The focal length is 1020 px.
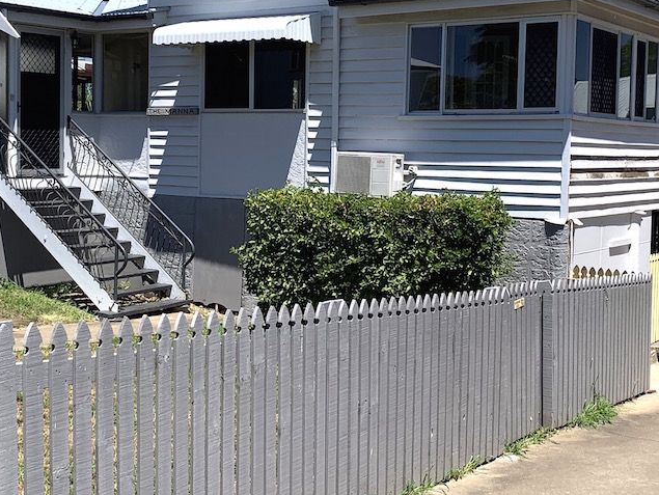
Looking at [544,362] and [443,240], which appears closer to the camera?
[544,362]

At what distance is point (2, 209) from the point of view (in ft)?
50.6

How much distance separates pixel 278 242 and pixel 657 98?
6183mm

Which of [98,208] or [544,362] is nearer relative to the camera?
[544,362]

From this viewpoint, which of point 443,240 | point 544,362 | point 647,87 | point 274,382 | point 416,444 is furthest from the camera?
point 647,87

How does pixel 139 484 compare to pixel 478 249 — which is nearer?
pixel 139 484

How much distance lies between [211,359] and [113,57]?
12265mm

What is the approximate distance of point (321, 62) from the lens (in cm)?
1411

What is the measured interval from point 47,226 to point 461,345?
8.49 metres

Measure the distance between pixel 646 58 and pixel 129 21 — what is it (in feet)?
25.4

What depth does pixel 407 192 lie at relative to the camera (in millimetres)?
12954

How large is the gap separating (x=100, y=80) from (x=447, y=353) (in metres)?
10.7

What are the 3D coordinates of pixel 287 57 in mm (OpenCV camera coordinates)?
(-593, -2711, 14493)

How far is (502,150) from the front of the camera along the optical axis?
497 inches

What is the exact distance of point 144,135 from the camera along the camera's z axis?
15.9m

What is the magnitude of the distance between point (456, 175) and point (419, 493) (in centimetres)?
629

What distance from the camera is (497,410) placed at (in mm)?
8445

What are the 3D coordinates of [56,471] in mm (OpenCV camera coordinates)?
(-1268, 1039, 4793)

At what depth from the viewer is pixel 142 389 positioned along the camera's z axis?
16.9 ft

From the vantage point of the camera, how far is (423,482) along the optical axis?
7.48 metres

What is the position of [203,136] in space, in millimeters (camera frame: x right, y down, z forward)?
(-1880, -1664, 15233)

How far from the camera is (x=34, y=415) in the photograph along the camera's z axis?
4.71 m

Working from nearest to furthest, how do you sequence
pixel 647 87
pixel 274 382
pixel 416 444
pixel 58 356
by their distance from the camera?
pixel 58 356
pixel 274 382
pixel 416 444
pixel 647 87
